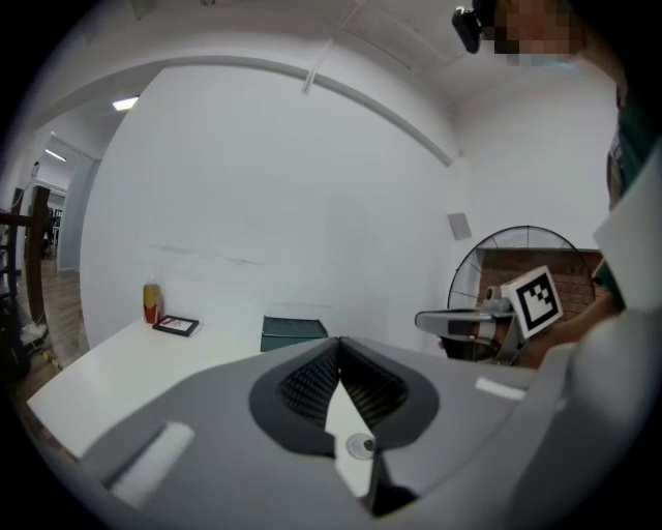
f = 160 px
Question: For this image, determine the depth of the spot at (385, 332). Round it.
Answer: 83 centimeters

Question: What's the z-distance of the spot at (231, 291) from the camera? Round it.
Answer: 54 centimeters

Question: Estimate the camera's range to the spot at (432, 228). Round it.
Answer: 96 centimeters

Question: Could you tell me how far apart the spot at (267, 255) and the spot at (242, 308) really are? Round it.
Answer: 24 centimeters

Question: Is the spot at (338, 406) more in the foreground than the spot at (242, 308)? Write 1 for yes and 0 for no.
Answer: 0

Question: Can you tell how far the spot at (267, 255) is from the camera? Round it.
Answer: 59 centimeters

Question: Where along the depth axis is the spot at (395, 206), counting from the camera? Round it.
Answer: 82 centimeters

